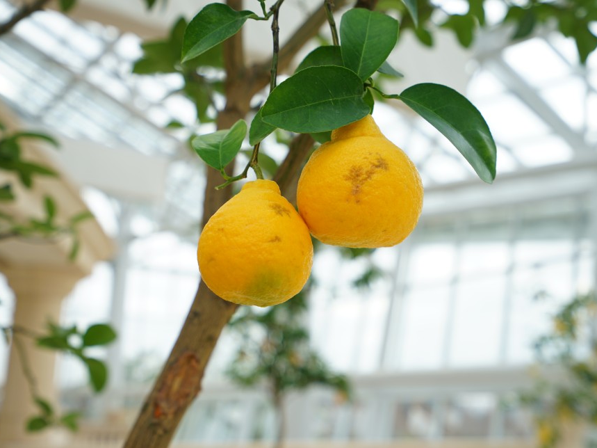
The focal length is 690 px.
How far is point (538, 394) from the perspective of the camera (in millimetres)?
7770

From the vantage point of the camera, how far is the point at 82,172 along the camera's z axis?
8766 mm

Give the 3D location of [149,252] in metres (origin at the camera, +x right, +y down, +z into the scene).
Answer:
(-4.03, 0.76, 18.50)

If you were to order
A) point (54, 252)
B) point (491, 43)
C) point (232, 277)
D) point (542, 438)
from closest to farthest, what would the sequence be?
1. point (232, 277)
2. point (54, 252)
3. point (542, 438)
4. point (491, 43)

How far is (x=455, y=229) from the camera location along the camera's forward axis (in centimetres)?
1353

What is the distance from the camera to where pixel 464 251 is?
1316cm

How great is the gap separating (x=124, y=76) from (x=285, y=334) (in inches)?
363

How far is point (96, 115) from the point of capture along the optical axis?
16319 millimetres

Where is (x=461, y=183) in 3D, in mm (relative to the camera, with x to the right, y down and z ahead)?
(2902, -722, 12236)

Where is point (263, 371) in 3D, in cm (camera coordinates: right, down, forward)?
(-33, 139, 648)

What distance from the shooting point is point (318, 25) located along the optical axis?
917mm

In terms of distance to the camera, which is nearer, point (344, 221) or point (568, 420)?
point (344, 221)

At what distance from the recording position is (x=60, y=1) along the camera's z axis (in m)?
1.43

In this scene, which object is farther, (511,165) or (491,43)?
(511,165)

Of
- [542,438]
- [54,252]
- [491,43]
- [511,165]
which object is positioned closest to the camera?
[54,252]

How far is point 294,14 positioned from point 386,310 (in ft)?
34.3

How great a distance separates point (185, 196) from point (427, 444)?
12166mm

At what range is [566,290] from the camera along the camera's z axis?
1090 centimetres

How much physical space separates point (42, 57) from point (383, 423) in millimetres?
9976

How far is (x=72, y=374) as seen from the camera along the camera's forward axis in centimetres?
1781

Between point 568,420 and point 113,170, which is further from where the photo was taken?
point 113,170

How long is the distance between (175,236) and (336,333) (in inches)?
250

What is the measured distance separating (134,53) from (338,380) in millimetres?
8950
